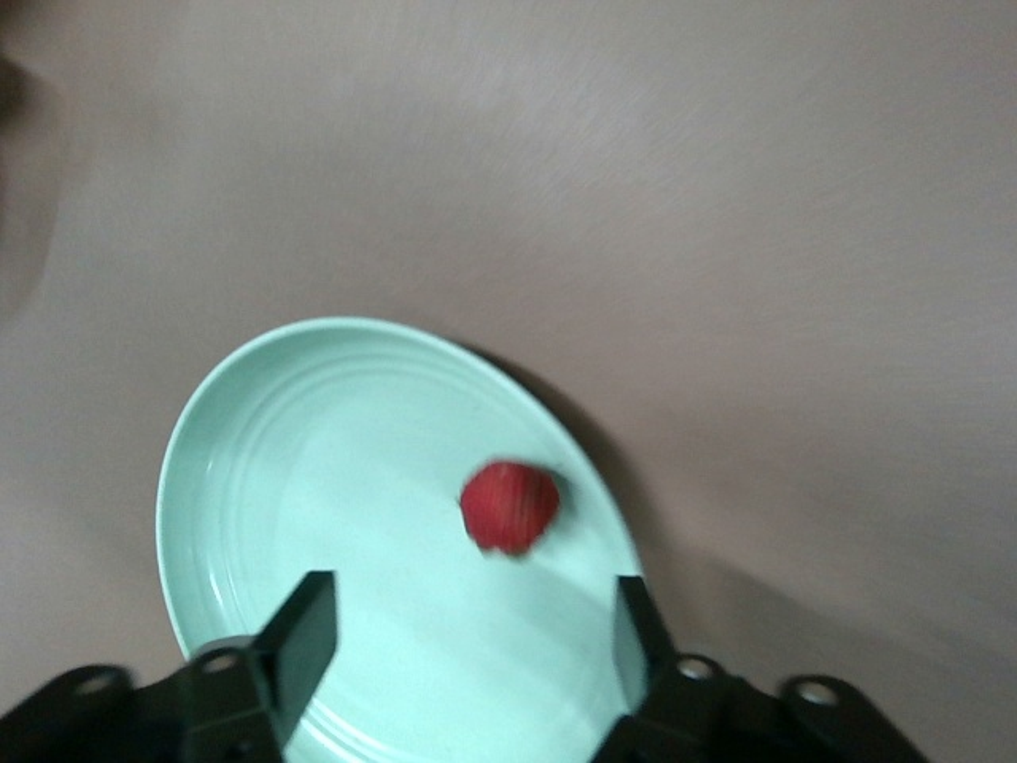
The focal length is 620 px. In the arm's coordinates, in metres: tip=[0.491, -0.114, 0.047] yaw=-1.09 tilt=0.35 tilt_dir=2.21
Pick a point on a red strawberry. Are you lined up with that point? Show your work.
Red strawberry: pixel (510, 499)
Where the gripper would land: (534, 548)
Error right in the picture ≈ -0.001 m
Error up in the picture ≈ 0.024 m
Picture right, in the arm's axes = (cos(yaw), sin(yaw)) = (cos(-1.09), sin(-1.09)) = (0.462, -0.887)
Picture up, in the arm's axes = (-sin(yaw), cos(yaw)) = (0.887, 0.462)
Move = error right × picture right + error up × picture up = -0.001 × (0.462, -0.887) + 0.024 × (0.887, 0.462) = (0.021, 0.012) m
Target = tip + move = (0.491, -0.114) + (0.021, 0.012) = (0.512, -0.102) m
Distance to move = √(0.021² + 0.012²) = 0.024 m
Lined up (within 0.02 m)? 0.024 ≥ 0.02, so no
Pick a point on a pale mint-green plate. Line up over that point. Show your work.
Pale mint-green plate: pixel (326, 449)
Where the gripper would land: (534, 548)
Error right in the picture ≈ -0.085 m
Error up in the picture ≈ 0.030 m
Picture right, in the arm's axes = (cos(yaw), sin(yaw)) = (cos(-1.09), sin(-1.09)) = (0.462, -0.887)
Picture up, in the arm's axes = (-sin(yaw), cos(yaw)) = (0.887, 0.462)
Move = error right × picture right + error up × picture up = -0.085 × (0.462, -0.887) + 0.030 × (0.887, 0.462) = (-0.013, 0.089) m
Target = tip + move = (0.491, -0.114) + (-0.013, 0.089) = (0.478, -0.025) m
Distance to move = √((-0.013)² + 0.089²) = 0.090 m
Lined up already (within 0.02 m)? 0.090 ≥ 0.02, so no
